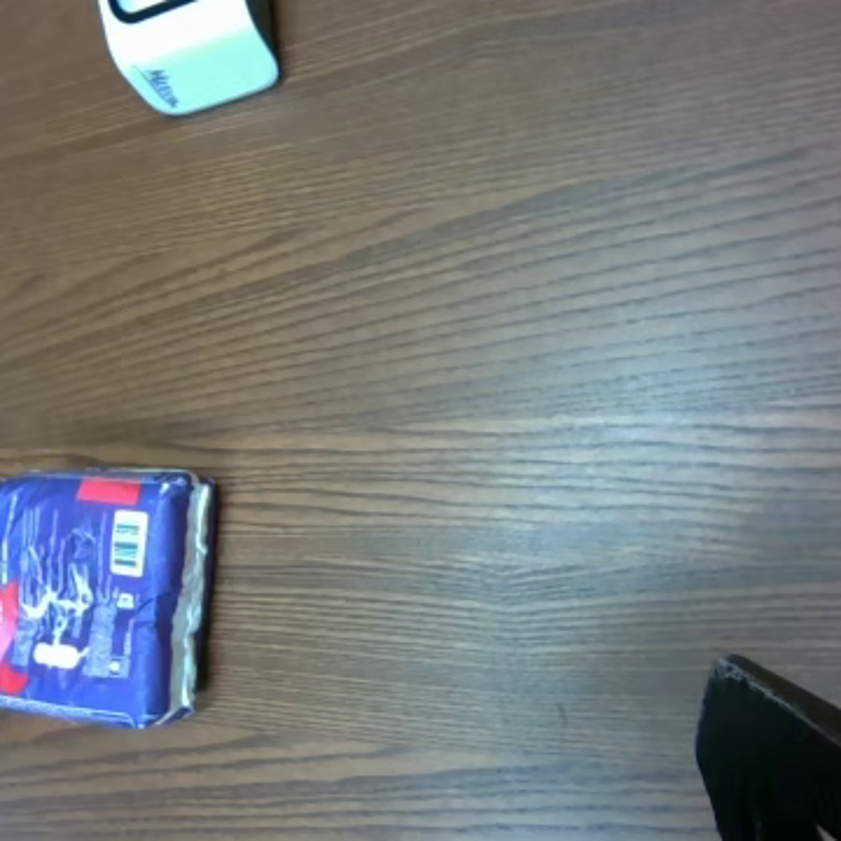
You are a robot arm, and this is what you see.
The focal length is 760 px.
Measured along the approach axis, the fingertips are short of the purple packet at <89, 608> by 10 in.
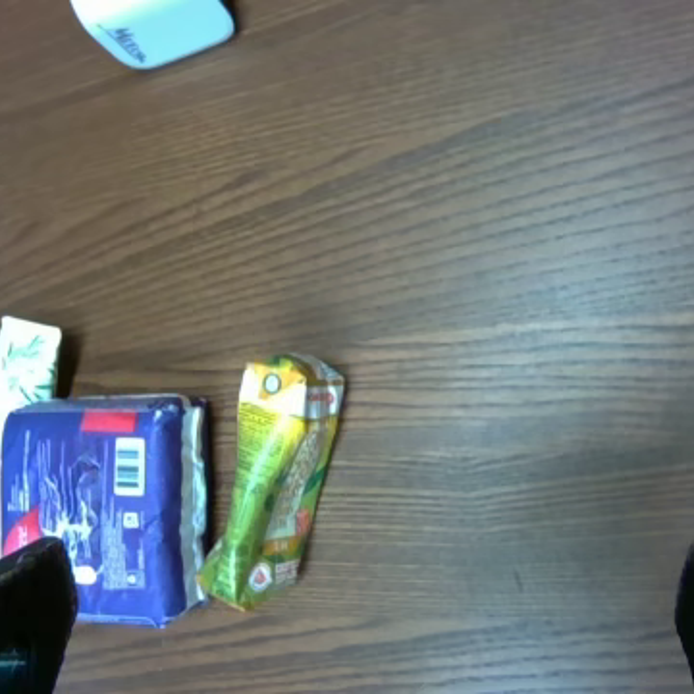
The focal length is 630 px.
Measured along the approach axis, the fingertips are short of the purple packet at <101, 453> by 9 in.
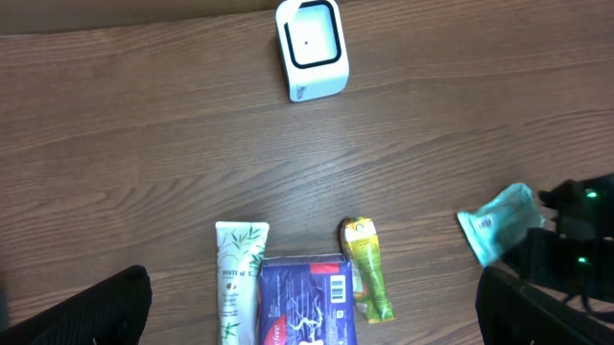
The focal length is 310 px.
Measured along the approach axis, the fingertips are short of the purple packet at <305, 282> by 9 in.
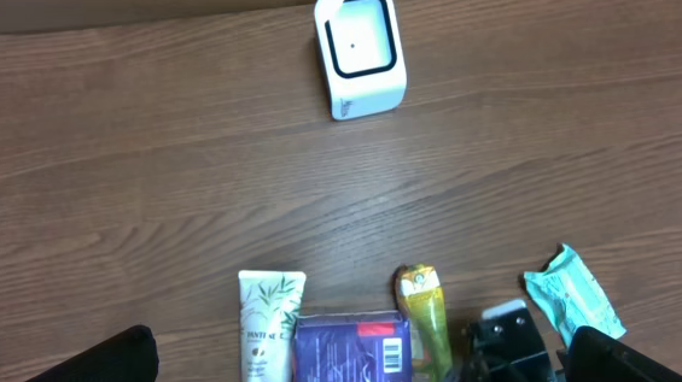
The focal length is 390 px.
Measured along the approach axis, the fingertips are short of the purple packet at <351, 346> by 9 in.
